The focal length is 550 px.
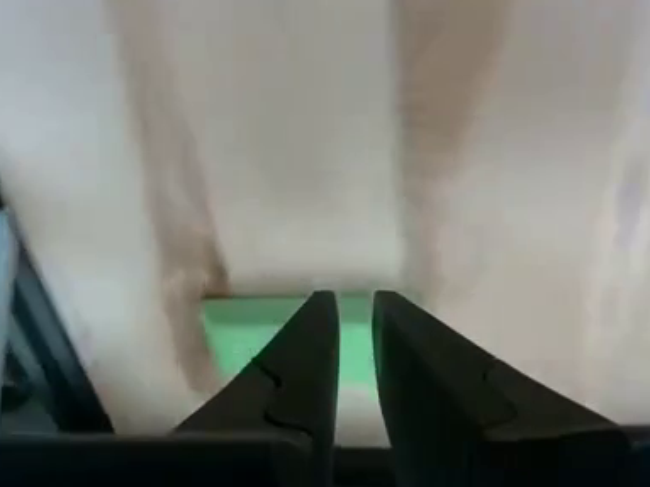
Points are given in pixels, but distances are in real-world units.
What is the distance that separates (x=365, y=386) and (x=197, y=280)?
53 millimetres

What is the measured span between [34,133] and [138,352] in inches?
2.70

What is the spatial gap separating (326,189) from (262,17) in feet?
0.12

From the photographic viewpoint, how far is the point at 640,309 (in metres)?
0.13

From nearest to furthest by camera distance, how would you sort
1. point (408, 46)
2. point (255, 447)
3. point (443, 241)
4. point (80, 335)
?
point (255, 447) < point (408, 46) < point (443, 241) < point (80, 335)

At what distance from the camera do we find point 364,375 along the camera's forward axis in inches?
5.78

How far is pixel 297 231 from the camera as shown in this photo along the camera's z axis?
12.9 cm

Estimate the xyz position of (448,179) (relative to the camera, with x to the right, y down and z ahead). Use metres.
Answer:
(0.026, -0.014, 0.117)

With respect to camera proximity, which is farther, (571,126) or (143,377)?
(143,377)

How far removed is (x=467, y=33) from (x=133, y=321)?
11.2 cm

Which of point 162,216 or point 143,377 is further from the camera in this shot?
point 143,377

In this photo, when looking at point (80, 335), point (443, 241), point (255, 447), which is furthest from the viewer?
point (80, 335)

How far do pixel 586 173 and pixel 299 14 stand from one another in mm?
65

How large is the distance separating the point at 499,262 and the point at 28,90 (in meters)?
0.11

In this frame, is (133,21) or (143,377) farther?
(143,377)

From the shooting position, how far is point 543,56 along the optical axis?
101 millimetres

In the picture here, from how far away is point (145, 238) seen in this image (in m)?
0.14

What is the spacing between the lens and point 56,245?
14.1cm

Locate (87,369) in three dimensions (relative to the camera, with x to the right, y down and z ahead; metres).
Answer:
(-0.072, 0.038, 0.167)

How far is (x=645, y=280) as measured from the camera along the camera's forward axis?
12.5cm

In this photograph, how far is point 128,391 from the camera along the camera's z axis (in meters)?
0.17

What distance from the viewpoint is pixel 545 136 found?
10.9 cm

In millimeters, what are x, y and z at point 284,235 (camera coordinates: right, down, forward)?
(-10, -2, 130)
